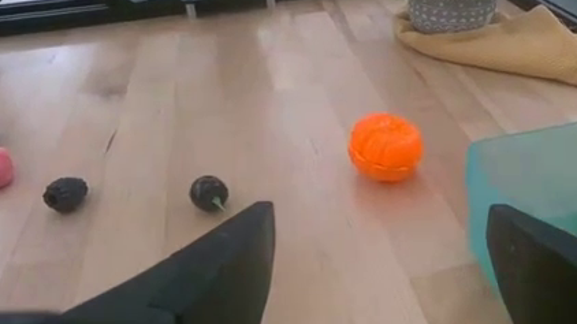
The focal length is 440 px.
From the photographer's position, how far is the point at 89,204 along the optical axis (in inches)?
13.18

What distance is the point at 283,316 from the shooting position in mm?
242

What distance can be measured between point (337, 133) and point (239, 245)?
0.296 m

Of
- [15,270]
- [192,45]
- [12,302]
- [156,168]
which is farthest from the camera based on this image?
[192,45]

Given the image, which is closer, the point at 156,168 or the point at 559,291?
the point at 559,291

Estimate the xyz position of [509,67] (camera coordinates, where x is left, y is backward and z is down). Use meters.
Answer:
(-0.216, -0.407, -0.092)

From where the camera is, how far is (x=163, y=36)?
567 mm

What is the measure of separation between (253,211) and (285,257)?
0.609ft

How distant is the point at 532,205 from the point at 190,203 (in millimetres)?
230

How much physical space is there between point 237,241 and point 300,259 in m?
0.199

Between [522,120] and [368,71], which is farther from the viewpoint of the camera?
[368,71]

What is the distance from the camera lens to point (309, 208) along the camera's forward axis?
1.006 ft

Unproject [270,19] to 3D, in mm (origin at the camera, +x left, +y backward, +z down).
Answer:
(22, -579, -185)

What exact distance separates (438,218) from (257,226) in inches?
8.90

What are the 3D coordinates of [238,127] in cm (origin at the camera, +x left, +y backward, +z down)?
(4.1, -39.0, -3.0)

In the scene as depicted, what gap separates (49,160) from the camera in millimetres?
383

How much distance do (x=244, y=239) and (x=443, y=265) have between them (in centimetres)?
20.7

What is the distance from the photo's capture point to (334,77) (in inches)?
17.39

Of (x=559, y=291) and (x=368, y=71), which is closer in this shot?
(x=559, y=291)

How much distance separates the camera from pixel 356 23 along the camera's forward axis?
54.0 cm

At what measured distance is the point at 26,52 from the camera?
56.5cm

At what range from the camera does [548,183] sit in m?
0.254

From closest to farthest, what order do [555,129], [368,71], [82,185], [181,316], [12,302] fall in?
[181,316] < [555,129] < [12,302] < [82,185] < [368,71]
